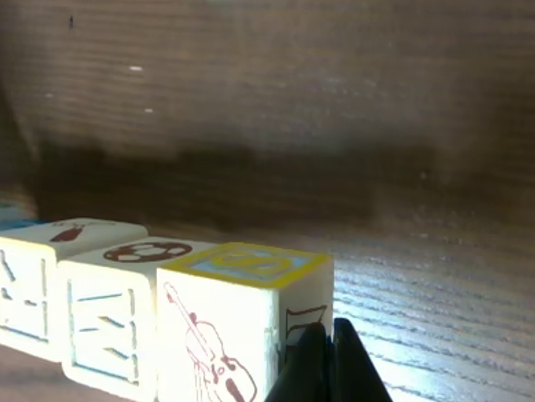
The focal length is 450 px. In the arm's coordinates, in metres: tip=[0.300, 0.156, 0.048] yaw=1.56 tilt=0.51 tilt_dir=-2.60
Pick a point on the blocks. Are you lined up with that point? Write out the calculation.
Blocks: at (87, 310)
Going straight down, the gripper lands at: (365, 298)
Gap right in the image ≈ -0.050 m
Gap up in the image ≈ 0.009 m, ignoring height (the point only appears below the landing spot because of the viewpoint)
Image right, in the arm's axes = (cos(yaw), sin(yaw)) = (cos(1.56), sin(1.56)) = (0.011, 1.000)
Image up, in the arm's axes = (-sin(yaw), cos(yaw)) = (-1.000, 0.011)
Move = gap right × image right + gap up × image up = -0.050 × (0.011, 1.000) + 0.009 × (-1.000, 0.011) = (-0.010, -0.050) m
New position = tip + move = (0.300, 0.156) + (-0.010, -0.050) = (0.290, 0.106) m
Length of the move = √((-0.010)² + (-0.050)²) = 0.051 m
Lined up (within 0.02 m)? 0.051 ≥ 0.02, so no
